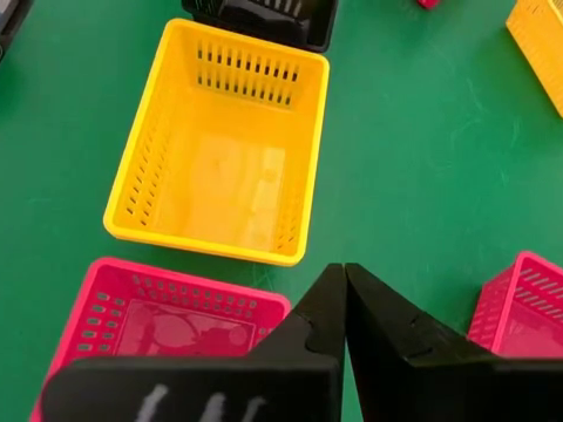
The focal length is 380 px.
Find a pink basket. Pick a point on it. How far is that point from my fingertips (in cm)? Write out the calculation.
Where the fingertips would meet: at (342, 275), depth ≈ 10.9 cm
Pink basket: at (151, 328), depth ≈ 24.6 cm
Forward = object depth - fingertip depth = 24.6 - 10.9 = 13.7 cm
Right of the fingertips ≈ -11.1 cm
Down from the fingertips ≈ 5.8 cm
Straight-line distance = sqrt(forward^2 + right^2 + down^2) = sqrt(13.7^2 + (-11.1)^2 + 5.8^2) = 18.6 cm
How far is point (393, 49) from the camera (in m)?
0.371
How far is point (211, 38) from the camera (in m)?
0.264
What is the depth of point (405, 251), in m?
0.305
